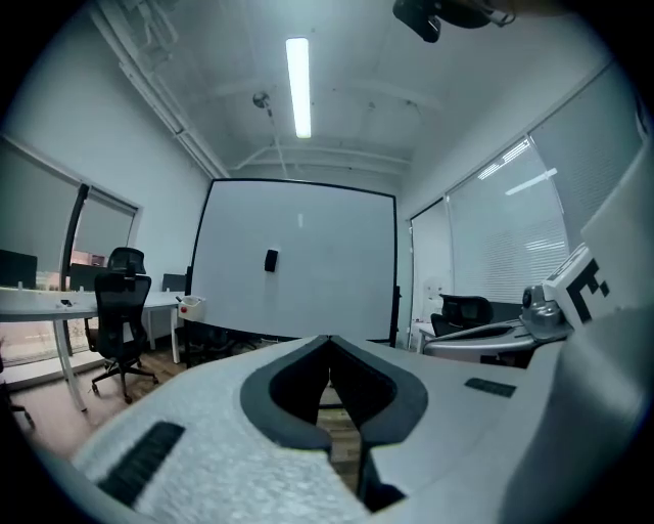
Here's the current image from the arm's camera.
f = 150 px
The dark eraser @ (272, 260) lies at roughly 75 centimetres from the camera.
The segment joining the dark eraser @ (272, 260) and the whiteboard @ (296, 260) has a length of 12 centimetres.
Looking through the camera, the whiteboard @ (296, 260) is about 78 centimetres away.
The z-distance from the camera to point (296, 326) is 74 centimetres.
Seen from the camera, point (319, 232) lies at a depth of 82 centimetres.
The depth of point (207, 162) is 184 centimetres.
